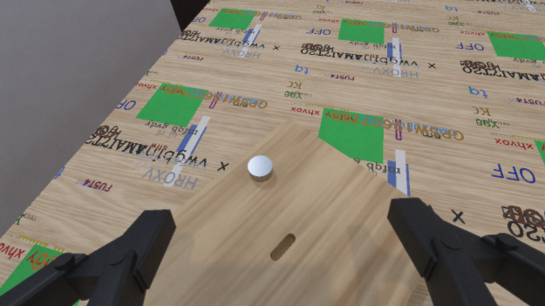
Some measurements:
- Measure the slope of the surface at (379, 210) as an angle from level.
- 0°
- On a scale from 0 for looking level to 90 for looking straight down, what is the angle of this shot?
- 55°
